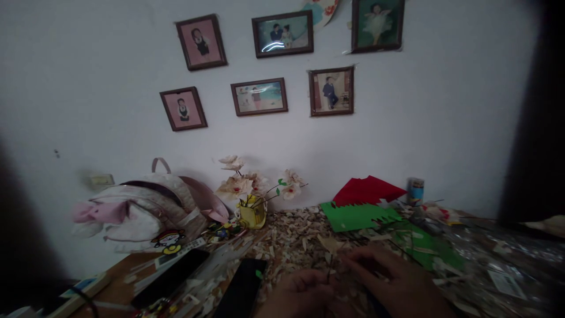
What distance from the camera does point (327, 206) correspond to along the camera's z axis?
1.846ft

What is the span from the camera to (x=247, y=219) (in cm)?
51.3

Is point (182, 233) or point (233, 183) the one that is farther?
point (182, 233)

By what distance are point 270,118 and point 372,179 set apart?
52.4 centimetres

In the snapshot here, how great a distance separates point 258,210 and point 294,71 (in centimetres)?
68.8

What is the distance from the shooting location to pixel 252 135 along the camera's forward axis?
560mm

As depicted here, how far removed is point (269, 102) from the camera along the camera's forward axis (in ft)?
1.703

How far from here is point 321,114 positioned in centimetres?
51.3

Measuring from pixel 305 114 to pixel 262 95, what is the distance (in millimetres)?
188

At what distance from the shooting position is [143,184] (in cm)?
51.7

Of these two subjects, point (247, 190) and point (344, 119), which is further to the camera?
point (344, 119)

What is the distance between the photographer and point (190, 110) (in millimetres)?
558

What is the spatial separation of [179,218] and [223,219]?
0.177 m

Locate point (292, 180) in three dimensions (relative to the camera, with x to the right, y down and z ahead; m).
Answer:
(0.030, 0.090, 0.405)

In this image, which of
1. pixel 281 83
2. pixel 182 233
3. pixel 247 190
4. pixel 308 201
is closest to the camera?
pixel 247 190

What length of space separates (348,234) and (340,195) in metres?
0.182

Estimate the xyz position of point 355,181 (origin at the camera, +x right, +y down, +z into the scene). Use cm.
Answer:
(30.0, 13.1, 56.8)

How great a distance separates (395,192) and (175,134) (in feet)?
3.232

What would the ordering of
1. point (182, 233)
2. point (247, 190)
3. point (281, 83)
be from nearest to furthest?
point (247, 190)
point (182, 233)
point (281, 83)

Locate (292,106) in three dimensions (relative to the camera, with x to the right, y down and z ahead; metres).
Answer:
(0.037, -0.256, 0.521)

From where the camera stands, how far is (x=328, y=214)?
1.712 feet

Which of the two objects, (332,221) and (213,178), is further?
(213,178)

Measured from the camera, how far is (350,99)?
0.496m
